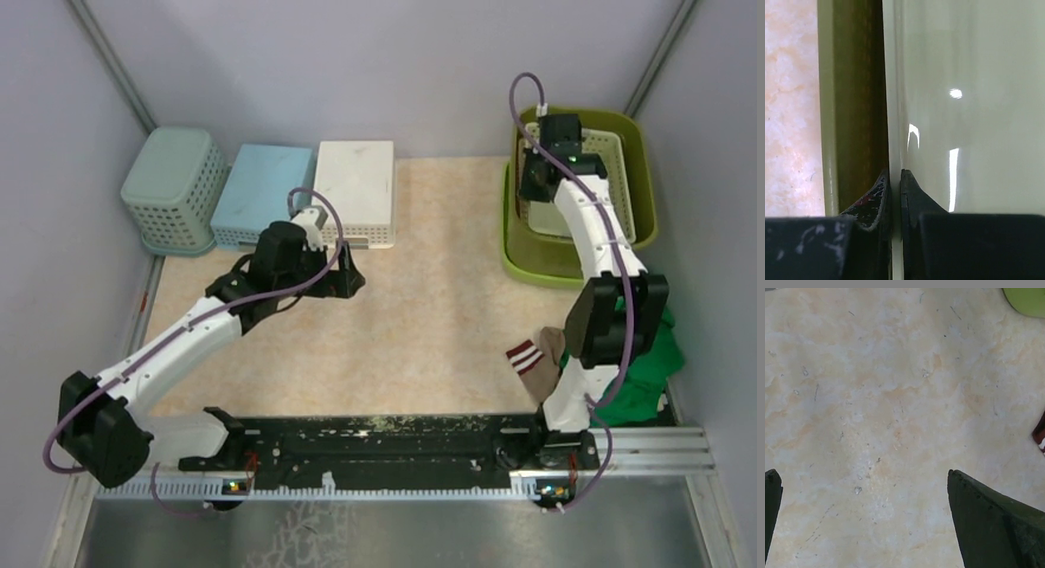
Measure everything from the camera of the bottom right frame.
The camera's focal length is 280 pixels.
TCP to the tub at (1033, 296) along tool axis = 31.0 cm
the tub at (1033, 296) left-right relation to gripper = right
